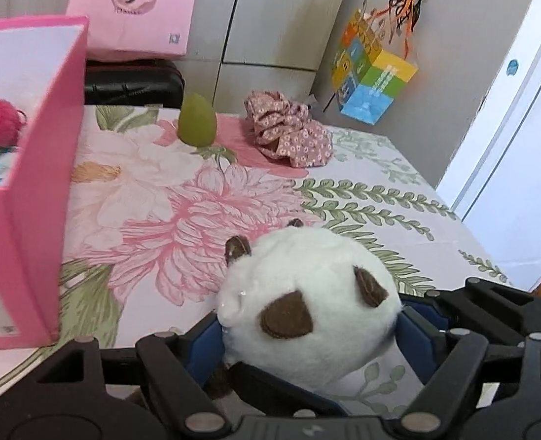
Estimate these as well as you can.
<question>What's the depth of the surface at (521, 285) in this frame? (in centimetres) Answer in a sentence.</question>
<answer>Looking through the camera, the surface at (521, 285) is about 127 cm away.</answer>
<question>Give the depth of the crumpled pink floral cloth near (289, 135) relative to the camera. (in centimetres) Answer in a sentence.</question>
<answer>The crumpled pink floral cloth near (289, 135) sits 36 cm from the camera.</answer>
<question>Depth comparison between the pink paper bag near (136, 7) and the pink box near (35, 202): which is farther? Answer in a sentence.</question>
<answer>Of the two, the pink paper bag near (136, 7) and the pink box near (35, 202), the farther is the pink paper bag.</answer>
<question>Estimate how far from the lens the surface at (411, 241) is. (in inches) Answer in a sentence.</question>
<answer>From the viewpoint of this photo, the surface at (411, 241) is 13 in away.</answer>
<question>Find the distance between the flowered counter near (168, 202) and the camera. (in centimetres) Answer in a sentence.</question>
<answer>The estimated depth of the flowered counter near (168, 202) from the camera is 29 cm.</answer>
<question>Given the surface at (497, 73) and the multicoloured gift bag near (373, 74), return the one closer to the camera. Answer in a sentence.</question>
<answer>Looking at the surface at (497, 73) and the multicoloured gift bag near (373, 74), what sits nearer the lens is the surface at (497, 73).</answer>
